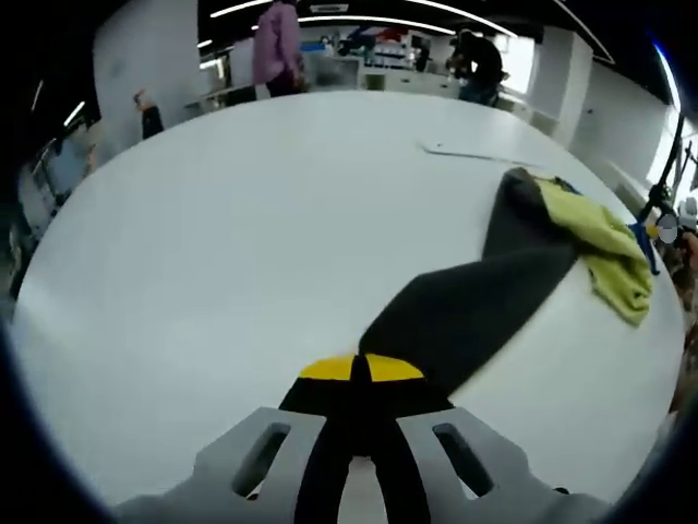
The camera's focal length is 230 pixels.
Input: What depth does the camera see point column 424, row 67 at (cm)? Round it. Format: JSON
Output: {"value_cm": 279}
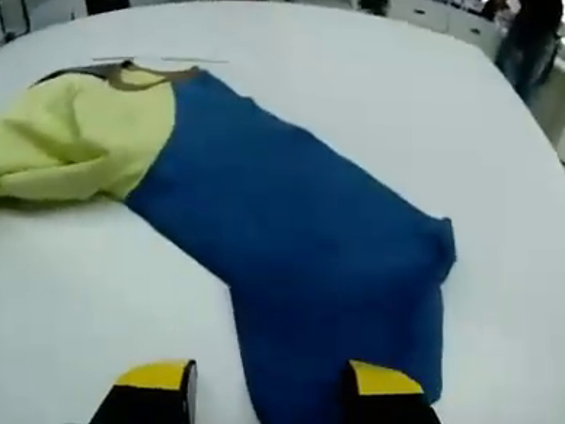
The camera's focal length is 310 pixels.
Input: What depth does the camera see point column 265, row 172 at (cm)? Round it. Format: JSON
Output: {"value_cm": 20}
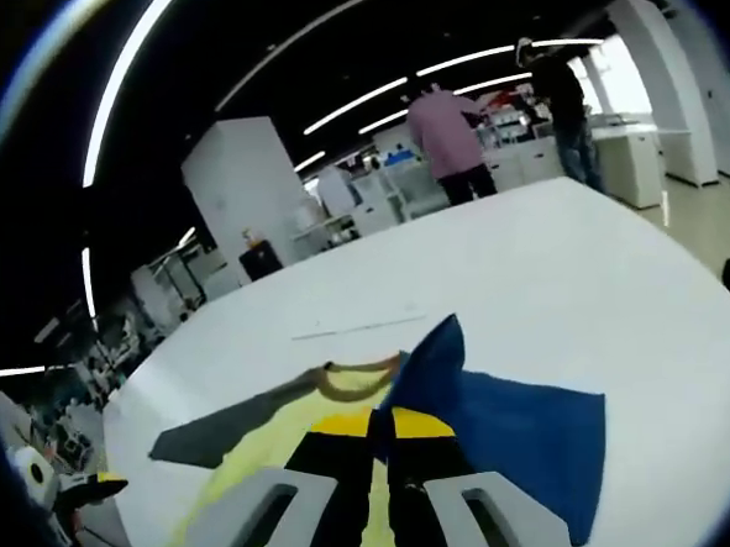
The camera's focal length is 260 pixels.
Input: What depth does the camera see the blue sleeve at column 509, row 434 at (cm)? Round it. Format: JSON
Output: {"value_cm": 15}
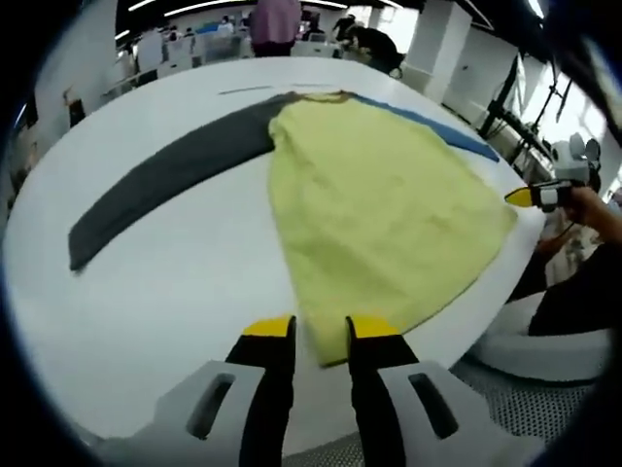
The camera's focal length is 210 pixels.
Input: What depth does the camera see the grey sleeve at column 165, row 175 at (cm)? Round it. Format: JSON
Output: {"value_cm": 19}
